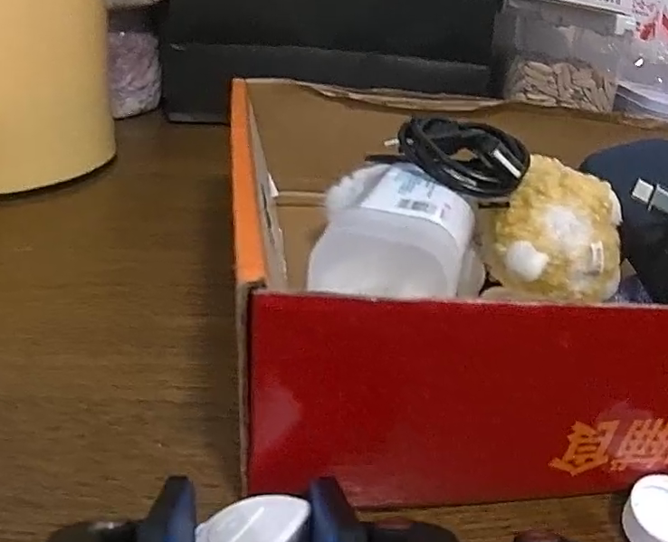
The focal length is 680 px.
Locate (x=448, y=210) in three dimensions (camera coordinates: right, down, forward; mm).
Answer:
(36, -19, 212)

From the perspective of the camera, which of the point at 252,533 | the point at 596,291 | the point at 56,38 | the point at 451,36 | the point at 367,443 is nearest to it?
the point at 252,533

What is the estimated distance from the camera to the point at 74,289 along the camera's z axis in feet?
0.912

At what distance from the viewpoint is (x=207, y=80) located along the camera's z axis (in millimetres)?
509

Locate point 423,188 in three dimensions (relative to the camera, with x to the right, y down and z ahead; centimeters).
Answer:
(3.0, -2.7, 22.2)

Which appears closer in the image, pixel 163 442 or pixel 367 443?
pixel 367 443

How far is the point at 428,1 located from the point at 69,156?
0.971ft

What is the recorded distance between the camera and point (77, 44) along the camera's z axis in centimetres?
36.5

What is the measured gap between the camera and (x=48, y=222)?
33.6cm

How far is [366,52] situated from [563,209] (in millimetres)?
315

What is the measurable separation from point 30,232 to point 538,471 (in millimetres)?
272

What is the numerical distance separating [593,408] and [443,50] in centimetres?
40.1

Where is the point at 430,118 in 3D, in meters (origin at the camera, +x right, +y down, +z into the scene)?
(0.037, -0.058, 0.251)

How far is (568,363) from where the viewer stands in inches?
6.25

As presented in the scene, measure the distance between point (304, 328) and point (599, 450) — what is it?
0.098 metres

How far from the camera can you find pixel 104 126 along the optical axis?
1.346 feet

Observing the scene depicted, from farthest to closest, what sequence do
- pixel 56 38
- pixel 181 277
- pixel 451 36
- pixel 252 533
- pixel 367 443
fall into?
pixel 451 36 → pixel 56 38 → pixel 181 277 → pixel 367 443 → pixel 252 533

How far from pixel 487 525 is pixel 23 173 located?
31.7 cm

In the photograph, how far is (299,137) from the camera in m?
0.355

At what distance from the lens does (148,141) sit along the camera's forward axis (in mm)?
468

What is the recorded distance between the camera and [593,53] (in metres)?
0.515

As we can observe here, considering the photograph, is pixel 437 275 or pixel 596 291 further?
pixel 596 291

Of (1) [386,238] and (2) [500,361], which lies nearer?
(2) [500,361]
